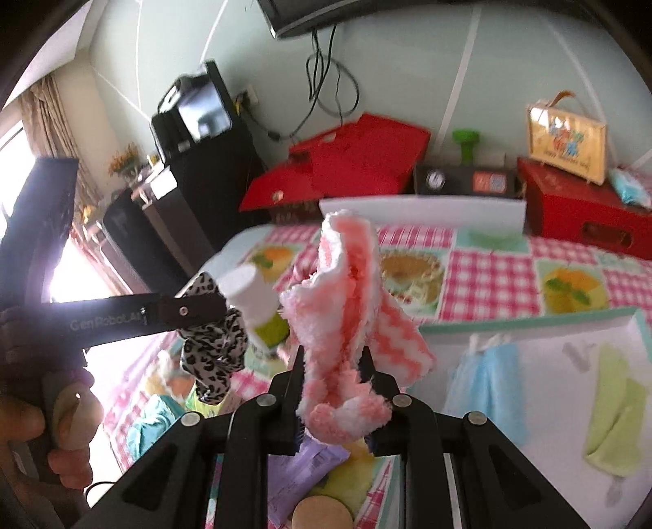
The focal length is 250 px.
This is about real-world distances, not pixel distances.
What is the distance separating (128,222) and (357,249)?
0.741 m

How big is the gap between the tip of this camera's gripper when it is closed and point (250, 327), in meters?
0.158

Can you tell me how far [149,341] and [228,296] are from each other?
0.307 meters

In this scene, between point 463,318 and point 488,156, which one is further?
point 488,156

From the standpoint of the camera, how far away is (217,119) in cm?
65.6

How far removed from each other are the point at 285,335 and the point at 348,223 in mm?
209

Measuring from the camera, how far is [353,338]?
0.104m

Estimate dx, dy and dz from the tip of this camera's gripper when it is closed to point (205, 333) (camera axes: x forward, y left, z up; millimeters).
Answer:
(6, 75, 9)

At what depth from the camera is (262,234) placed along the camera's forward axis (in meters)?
0.550

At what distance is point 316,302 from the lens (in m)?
0.099

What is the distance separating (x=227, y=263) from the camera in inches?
19.69

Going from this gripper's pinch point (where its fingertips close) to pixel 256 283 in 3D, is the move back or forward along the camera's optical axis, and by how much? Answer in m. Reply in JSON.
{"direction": "forward", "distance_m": 0.116}

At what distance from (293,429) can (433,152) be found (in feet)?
2.380

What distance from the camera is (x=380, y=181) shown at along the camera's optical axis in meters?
0.423

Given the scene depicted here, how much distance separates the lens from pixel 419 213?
0.412 m

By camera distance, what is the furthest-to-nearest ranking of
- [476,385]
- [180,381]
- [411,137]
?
[411,137]
[180,381]
[476,385]

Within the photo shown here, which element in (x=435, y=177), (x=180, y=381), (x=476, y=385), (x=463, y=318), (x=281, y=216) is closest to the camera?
(x=476, y=385)

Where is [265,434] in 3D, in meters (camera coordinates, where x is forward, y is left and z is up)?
(0.065, 0.020, -0.045)

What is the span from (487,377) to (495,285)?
139 millimetres

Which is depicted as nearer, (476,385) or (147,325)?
(147,325)

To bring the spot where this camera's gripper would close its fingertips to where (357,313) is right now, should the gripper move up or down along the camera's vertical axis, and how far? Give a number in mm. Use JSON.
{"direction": "up", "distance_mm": 25}

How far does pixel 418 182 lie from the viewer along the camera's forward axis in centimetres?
38.3

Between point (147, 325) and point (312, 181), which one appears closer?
point (147, 325)

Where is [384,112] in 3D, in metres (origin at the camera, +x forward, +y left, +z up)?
(0.563, -0.151, 0.488)

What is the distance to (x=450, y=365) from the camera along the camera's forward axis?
8.21 inches

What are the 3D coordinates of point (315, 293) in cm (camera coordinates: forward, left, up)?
(9.9, 0.6, -0.2)

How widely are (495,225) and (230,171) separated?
0.737 meters
